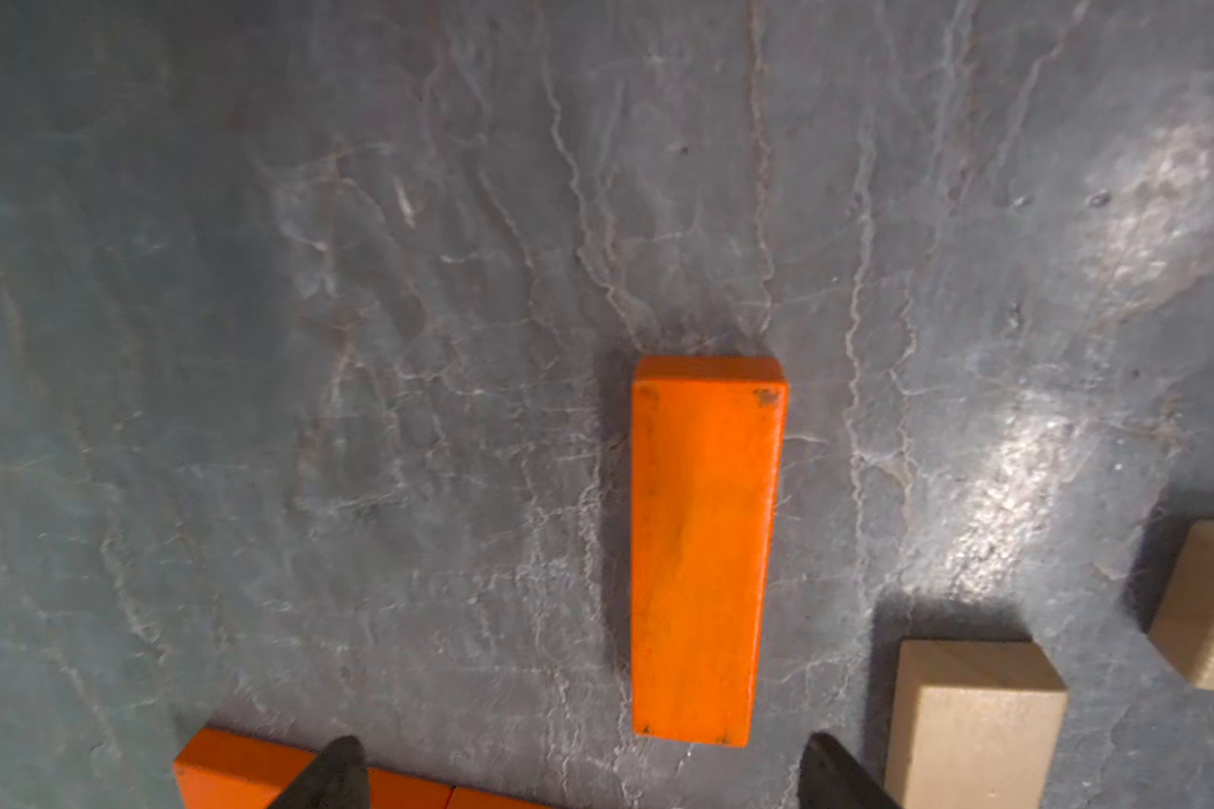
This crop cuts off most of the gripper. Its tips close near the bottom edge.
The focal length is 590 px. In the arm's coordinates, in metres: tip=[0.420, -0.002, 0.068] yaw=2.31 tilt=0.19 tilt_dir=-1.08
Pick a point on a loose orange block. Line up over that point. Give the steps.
Loose orange block: pixel (702, 545)
Where the gripper would land: (627, 597)
Error right in the picture ≈ 0.016 m
Error up in the picture ≈ 0.015 m
Picture right, in the arm's axes = (cos(yaw), sin(yaw)) = (cos(2.31), sin(2.31)) = (-0.674, 0.739)
Picture up, in the arm's axes = (-sin(yaw), cos(yaw)) = (-0.739, -0.674)
Move = error right × picture right + error up × picture up = 0.016 × (-0.674, 0.739) + 0.015 × (-0.739, -0.674) = (-0.022, 0.002) m
Target = tip + move = (0.420, -0.002) + (-0.022, 0.002) = (0.398, 0.000) m
Distance to move = √((-0.022)² + 0.002²) = 0.022 m
Lined up before moving (within 0.02 m)? 0.022 ≥ 0.02, so no
